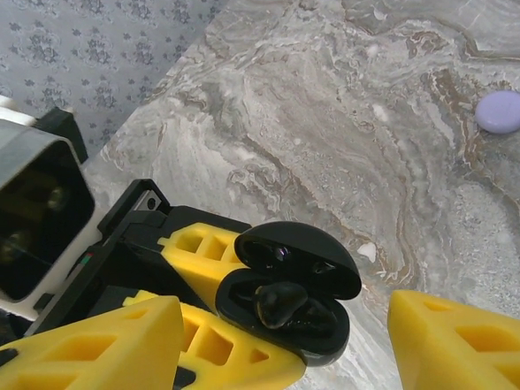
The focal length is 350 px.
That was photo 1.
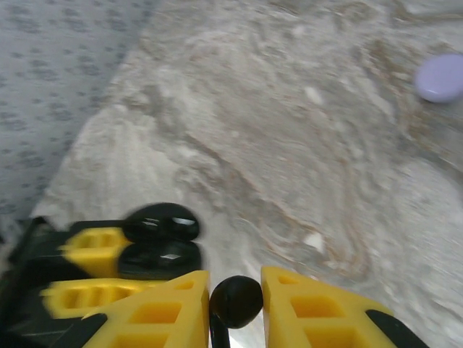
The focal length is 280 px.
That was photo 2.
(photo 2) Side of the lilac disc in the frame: right.
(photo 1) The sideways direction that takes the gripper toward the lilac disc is right.
